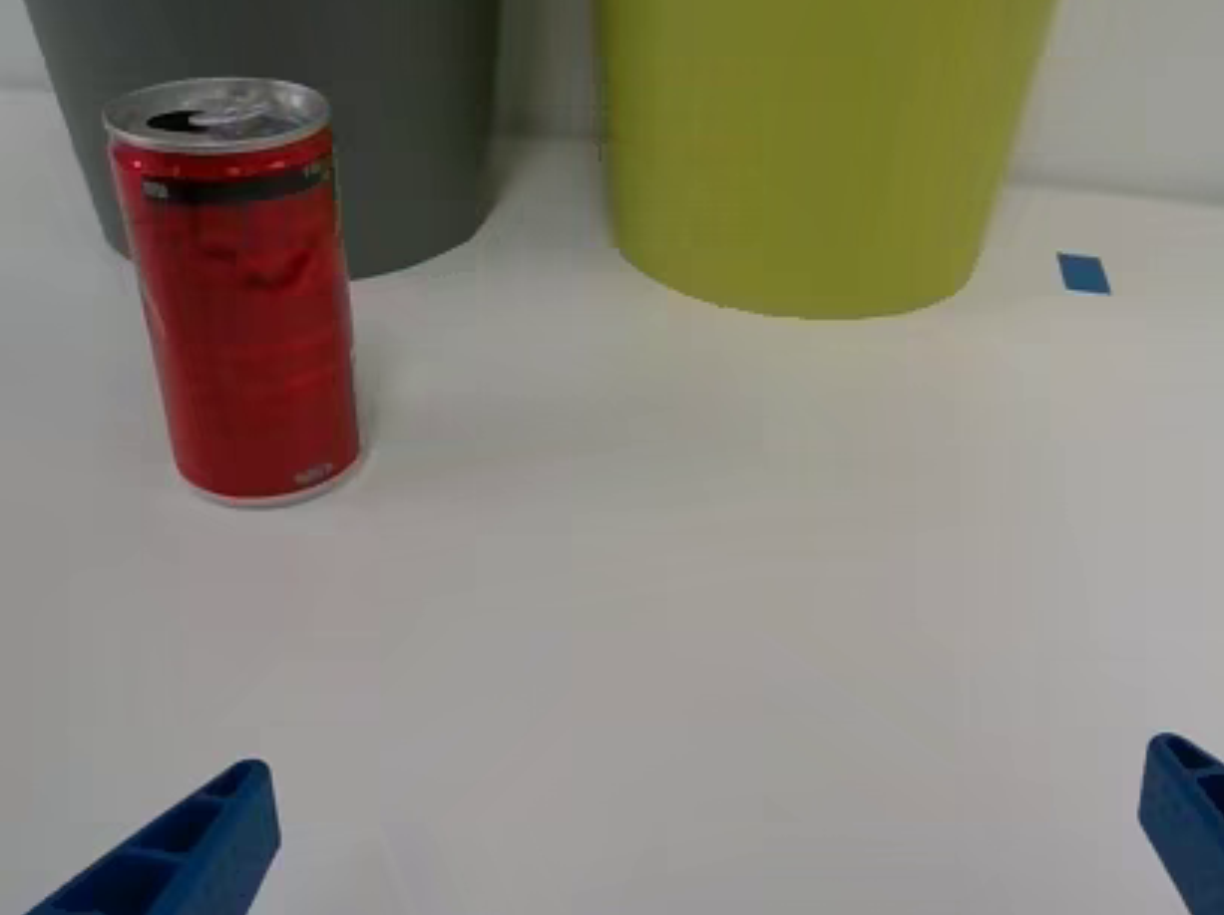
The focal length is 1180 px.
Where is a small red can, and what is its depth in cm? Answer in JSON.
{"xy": [234, 231], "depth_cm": 27.7}
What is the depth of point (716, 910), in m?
0.229
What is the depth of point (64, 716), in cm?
25.8
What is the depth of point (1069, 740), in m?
0.273
